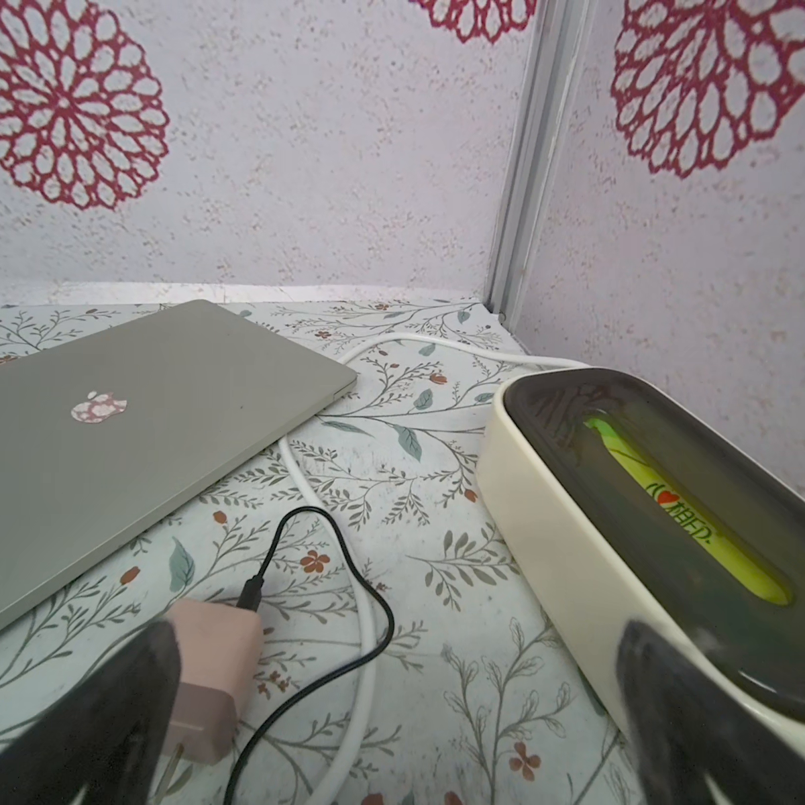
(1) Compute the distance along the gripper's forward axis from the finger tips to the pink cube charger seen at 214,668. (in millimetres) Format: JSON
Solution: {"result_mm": 49}
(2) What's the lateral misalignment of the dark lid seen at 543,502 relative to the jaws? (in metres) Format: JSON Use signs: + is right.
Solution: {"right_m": 0.068}
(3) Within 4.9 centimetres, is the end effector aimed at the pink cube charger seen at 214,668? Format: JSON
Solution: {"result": false}
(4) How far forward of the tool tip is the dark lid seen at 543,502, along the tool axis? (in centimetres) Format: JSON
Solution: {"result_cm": 11.1}
